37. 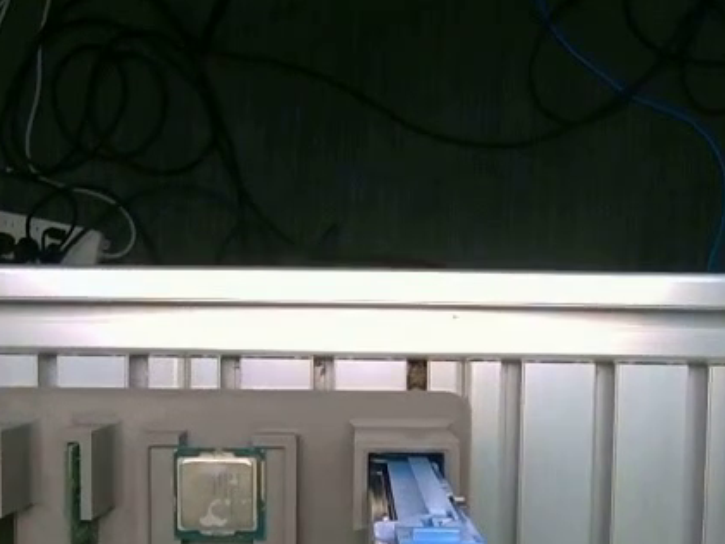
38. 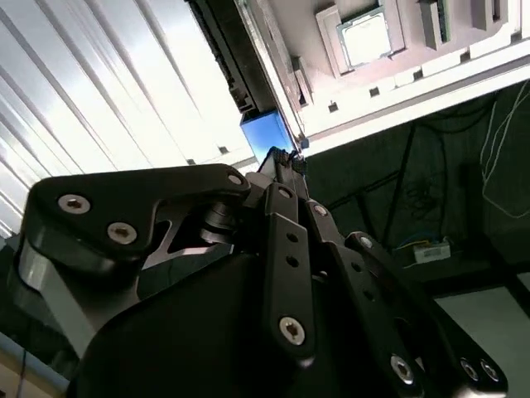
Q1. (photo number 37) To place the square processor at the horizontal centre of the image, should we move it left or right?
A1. Right

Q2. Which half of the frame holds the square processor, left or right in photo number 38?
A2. Right

